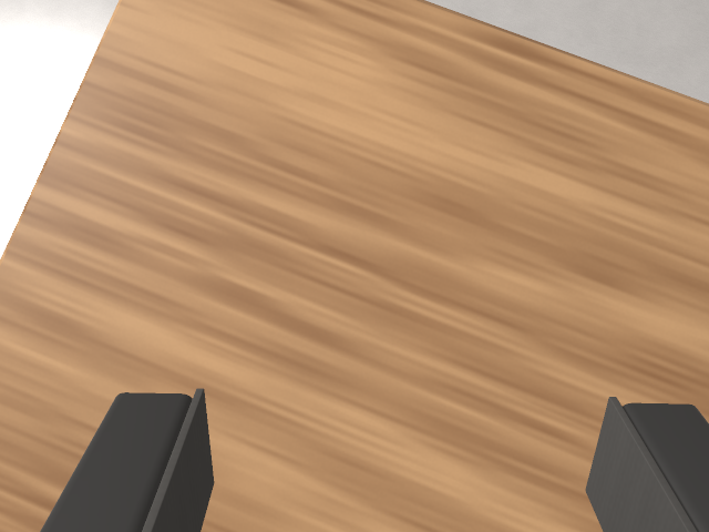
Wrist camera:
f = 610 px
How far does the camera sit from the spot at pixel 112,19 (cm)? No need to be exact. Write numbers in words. Seventeen centimetres.
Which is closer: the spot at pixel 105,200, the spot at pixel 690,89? The spot at pixel 105,200.
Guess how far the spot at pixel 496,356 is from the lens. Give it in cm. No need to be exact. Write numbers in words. Sixteen centimetres.
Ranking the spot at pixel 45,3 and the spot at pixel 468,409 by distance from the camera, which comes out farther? The spot at pixel 45,3.
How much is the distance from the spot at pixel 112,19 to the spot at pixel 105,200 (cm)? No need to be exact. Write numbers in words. Five centimetres.
